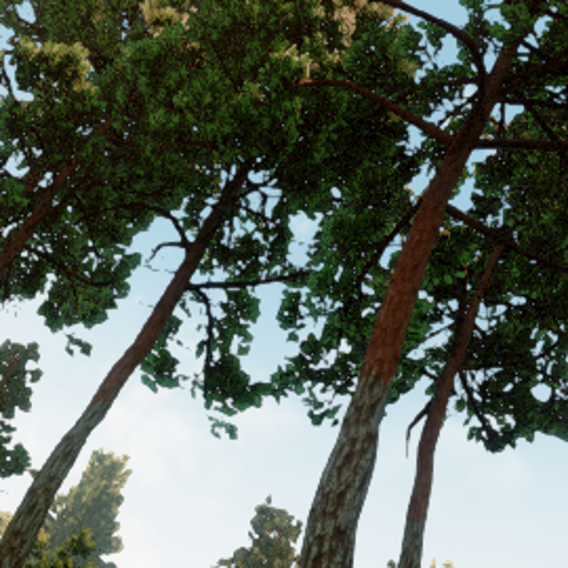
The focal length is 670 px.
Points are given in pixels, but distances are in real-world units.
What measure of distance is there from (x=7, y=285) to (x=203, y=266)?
909 cm

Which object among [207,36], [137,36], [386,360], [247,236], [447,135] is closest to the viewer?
[386,360]

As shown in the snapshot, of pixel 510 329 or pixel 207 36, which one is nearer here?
pixel 207 36

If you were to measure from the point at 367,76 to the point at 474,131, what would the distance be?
3.61 metres

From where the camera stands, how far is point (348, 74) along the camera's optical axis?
69.3 ft

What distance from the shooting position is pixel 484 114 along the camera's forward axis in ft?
56.1

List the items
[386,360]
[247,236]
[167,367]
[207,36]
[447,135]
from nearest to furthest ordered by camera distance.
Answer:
[386,360] → [447,135] → [167,367] → [207,36] → [247,236]

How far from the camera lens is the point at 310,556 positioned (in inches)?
366

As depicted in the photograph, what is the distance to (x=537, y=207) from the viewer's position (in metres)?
21.4

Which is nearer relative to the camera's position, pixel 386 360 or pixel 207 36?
pixel 386 360

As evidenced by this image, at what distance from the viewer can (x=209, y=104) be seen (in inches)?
844

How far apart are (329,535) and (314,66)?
50.6ft

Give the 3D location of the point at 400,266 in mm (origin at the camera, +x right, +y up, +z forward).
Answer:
(2075, 199, 14043)

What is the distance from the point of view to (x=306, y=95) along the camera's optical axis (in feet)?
69.4

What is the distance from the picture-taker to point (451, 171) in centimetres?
1591

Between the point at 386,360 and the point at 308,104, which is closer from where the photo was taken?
the point at 386,360

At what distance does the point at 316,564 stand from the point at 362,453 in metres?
2.01

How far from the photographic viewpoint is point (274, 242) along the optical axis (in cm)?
2577

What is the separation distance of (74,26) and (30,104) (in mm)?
21975

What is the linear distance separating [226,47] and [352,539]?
18136 mm

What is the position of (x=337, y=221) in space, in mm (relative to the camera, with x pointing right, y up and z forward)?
(1007, 1212, 16013)

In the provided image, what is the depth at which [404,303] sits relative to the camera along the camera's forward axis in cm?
1316

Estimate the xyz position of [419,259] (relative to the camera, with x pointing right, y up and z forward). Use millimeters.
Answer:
(2424, 309, 14140)
